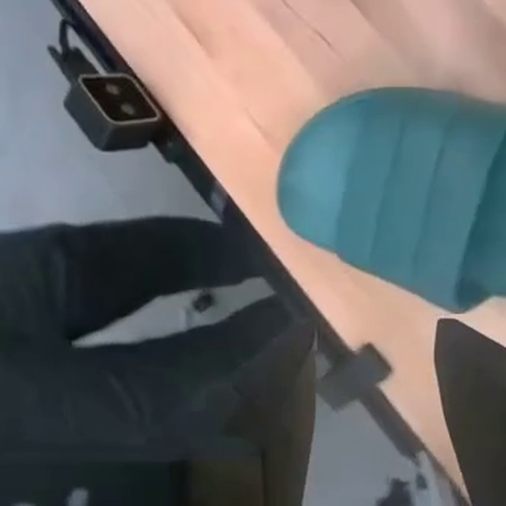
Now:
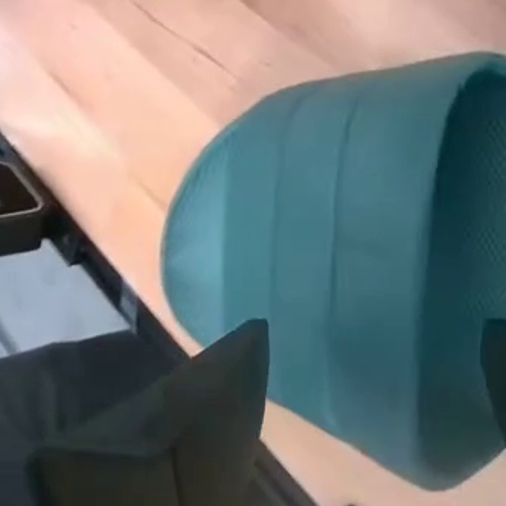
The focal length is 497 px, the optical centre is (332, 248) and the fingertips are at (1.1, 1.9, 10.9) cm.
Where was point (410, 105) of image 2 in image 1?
[485, 126]
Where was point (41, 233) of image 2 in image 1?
[151, 137]
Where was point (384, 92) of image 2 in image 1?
[471, 114]
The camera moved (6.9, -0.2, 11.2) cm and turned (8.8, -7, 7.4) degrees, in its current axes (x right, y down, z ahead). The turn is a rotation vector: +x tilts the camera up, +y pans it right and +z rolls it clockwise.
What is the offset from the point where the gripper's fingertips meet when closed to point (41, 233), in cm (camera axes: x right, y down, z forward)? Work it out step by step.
Match in image 1: (151, 137)
Lens distortion: small
With the camera's turn undone = (151, 137) rotated by (-8.8, 7, -7.4) degrees = (213, 236)
Parallax in x = 213 - 41 = 172 px
Pixels from centre = 213 - 332 = -119 px
Depth = (focal length × move right - pixels from centre × move ahead) / parallax = (497 × 6.9 - (-119) × 11.2) / 172 = (3429.3 - (-1332.8)) / 172 = 4762.1 / 172 = 27.7 cm
Right of the camera = (x - centre x) × depth / focal length = (41 - 332) × 27.7 / 497 = -16.2 cm
Down from the camera = (y - centre y) × depth / focal length = (233 - 248) × 27.7 / 497 = -0.8 cm
From the fingertips = (right, down, depth) - fingertips = (-16.2, -0.8, 27.7) - (1.1, 1.9, 10.9) = (-17.3, -2.7, 16.8) cm
If I closed now, would that point be between the fingertips? no
